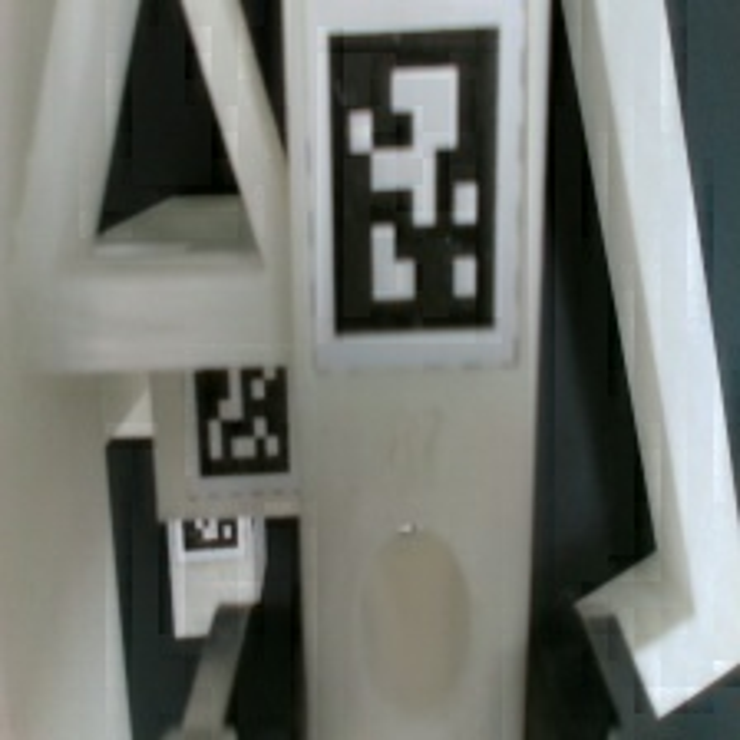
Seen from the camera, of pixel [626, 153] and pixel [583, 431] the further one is pixel [583, 431].
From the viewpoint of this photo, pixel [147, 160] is 0.202 m away.
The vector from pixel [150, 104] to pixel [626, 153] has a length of 0.171 m.
